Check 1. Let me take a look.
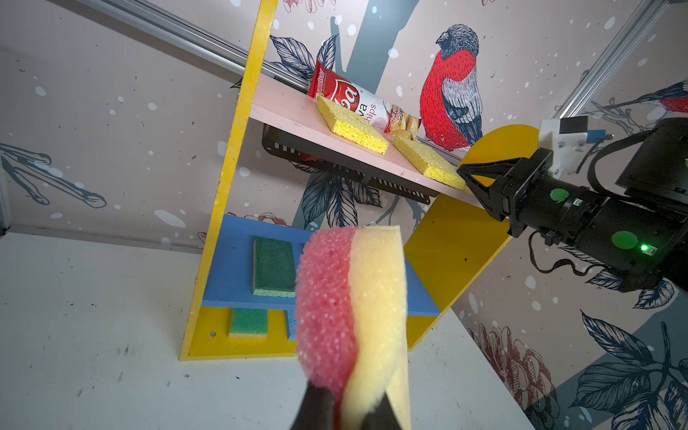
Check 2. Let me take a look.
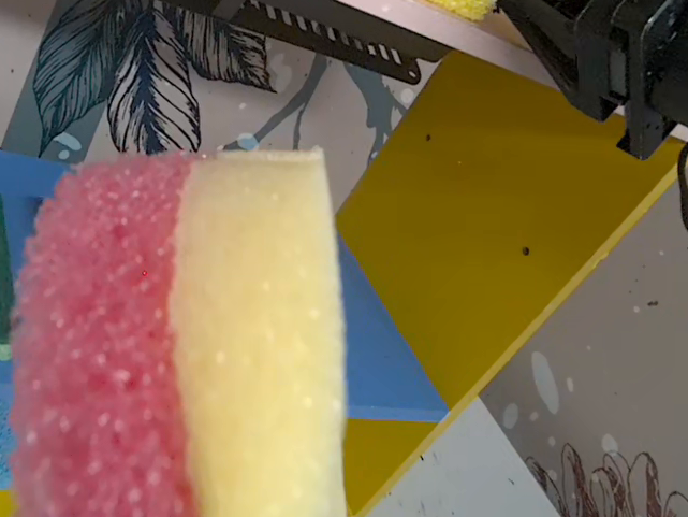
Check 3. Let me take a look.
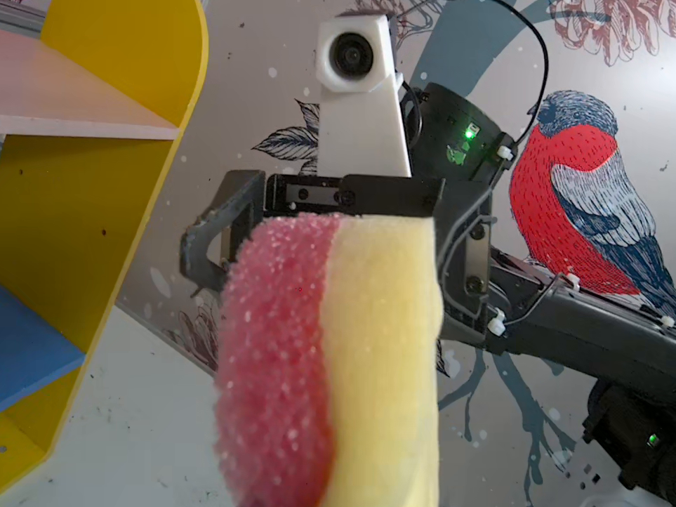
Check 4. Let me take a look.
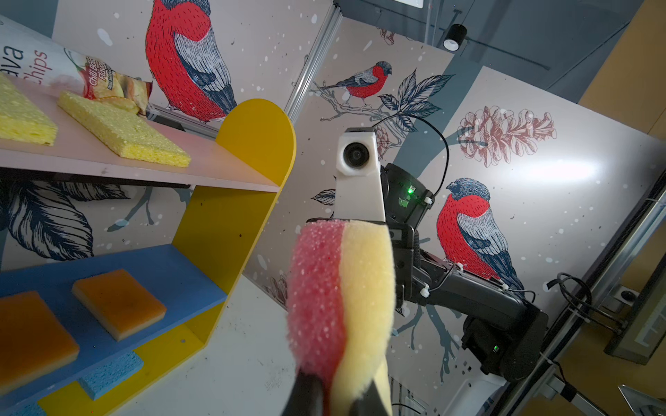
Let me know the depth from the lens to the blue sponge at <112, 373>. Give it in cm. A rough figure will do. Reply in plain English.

It's 40 cm away.

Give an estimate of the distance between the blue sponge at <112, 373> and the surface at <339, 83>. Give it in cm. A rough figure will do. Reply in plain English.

Approximately 88 cm.

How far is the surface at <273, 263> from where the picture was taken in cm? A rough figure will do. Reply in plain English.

I'd estimate 91 cm.

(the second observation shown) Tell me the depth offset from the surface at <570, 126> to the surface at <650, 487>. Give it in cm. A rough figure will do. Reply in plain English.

That's about 35 cm.

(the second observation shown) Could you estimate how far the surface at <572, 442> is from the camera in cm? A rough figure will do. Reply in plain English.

98 cm from the camera.

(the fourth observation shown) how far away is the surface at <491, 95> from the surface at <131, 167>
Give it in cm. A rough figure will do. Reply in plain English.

I get 83 cm.

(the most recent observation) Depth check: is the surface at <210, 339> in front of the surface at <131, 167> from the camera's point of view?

No.

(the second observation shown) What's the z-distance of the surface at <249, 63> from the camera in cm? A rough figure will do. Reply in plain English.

The depth is 70 cm.

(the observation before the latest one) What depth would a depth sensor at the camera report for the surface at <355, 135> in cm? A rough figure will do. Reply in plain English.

Roughly 24 cm.

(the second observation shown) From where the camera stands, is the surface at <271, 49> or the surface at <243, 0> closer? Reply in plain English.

The surface at <243, 0> is the nearer one.

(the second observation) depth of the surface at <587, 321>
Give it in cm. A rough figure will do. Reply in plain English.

The camera is 97 cm from the surface at <587, 321>.

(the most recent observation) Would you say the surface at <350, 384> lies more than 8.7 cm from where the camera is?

No.

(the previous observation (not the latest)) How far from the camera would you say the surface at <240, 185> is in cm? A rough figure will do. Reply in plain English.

Around 22 cm.

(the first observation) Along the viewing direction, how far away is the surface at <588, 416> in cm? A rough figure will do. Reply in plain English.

Its depth is about 58 cm.

